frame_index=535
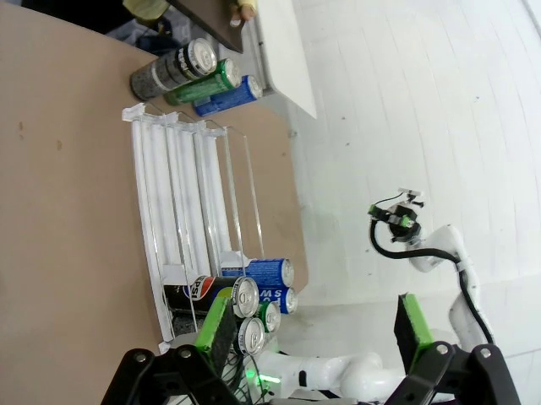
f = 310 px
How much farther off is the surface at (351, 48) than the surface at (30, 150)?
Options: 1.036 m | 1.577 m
1.577 m
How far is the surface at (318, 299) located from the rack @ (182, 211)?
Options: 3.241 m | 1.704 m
1.704 m
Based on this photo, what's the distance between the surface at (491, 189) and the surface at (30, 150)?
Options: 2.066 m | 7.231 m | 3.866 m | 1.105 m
2.066 m
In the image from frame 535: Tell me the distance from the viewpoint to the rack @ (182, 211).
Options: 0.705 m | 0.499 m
0.499 m
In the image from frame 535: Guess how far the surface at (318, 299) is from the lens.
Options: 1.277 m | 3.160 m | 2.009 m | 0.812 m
2.009 m
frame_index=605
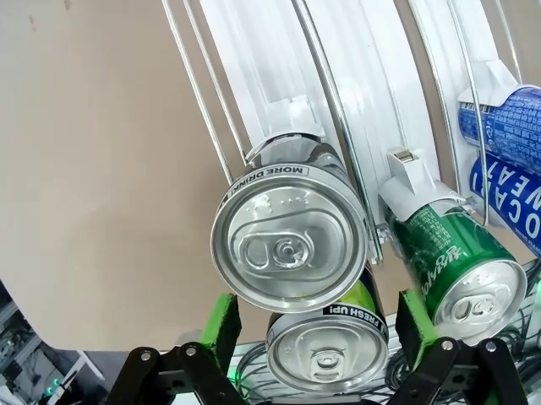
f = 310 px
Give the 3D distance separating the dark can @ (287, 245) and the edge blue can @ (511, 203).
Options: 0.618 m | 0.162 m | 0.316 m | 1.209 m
0.162 m
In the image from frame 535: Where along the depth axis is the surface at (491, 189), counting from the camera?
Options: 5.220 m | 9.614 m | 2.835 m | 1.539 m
1.539 m
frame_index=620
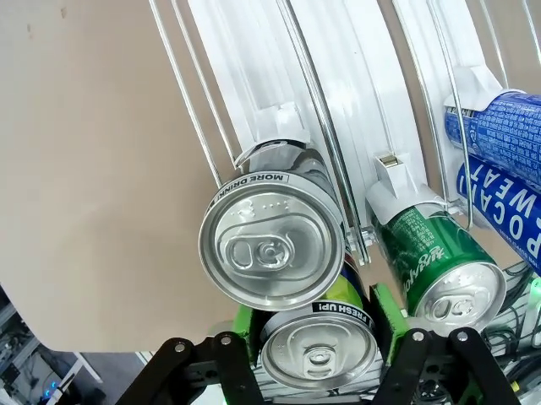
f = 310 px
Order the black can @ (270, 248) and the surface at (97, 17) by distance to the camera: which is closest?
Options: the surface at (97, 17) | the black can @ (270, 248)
the black can @ (270, 248)
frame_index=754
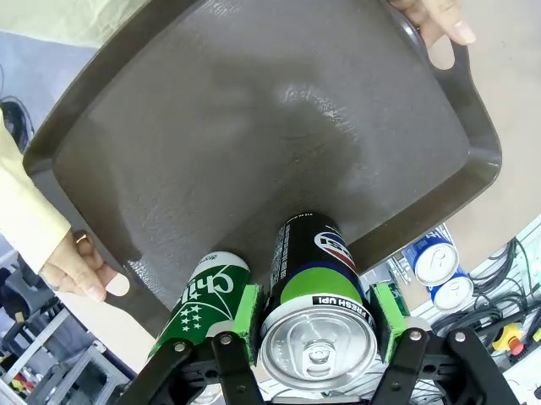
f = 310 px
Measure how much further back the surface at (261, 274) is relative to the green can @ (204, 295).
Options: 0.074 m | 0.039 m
0.074 m
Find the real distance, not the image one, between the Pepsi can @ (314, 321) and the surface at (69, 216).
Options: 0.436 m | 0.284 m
0.284 m
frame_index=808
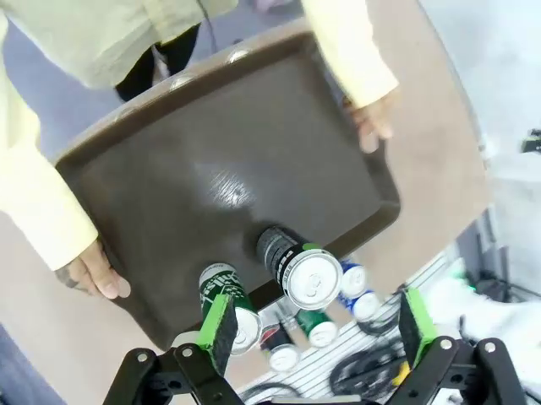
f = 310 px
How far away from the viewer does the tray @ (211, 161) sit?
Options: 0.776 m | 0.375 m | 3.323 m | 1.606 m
0.375 m
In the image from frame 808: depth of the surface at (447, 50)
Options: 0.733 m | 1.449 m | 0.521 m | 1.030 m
1.449 m
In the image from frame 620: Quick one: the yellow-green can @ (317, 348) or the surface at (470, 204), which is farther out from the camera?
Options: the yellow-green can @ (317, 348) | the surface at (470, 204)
the surface at (470, 204)
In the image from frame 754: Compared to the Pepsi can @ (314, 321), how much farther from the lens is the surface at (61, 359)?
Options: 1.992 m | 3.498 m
1.992 m
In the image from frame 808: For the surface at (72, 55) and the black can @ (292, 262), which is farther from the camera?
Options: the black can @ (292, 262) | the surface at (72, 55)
the surface at (72, 55)
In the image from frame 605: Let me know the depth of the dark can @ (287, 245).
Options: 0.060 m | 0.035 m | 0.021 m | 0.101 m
0.101 m
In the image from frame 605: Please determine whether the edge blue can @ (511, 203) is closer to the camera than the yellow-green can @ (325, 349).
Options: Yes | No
No
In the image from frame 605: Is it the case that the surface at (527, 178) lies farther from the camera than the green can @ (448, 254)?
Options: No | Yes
Yes
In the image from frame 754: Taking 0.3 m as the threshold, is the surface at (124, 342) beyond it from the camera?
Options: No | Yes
Yes
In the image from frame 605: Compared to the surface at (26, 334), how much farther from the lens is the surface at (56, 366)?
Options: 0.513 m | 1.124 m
0.513 m
